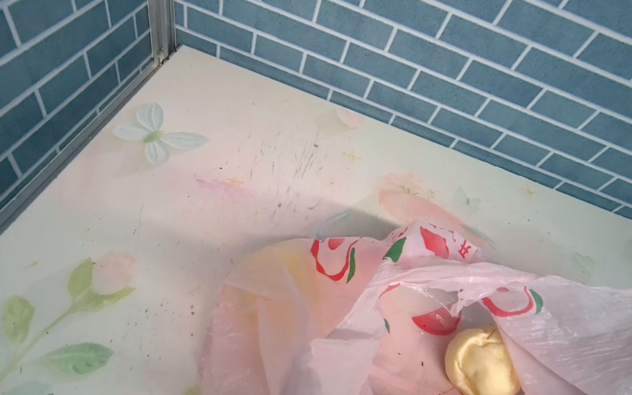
how far away is the spot at pixel (381, 65) from the camera in this shot 23.2 inches
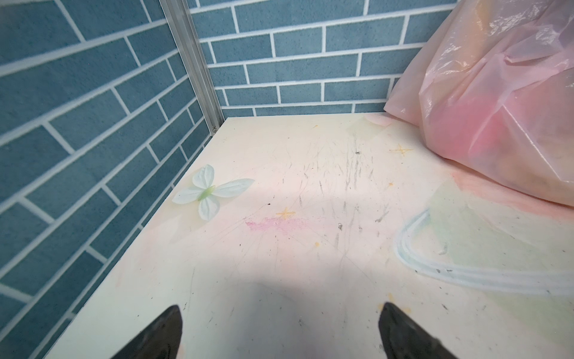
how far away is the spot at pixel (101, 180) from the camera in this shot 10.6 inches
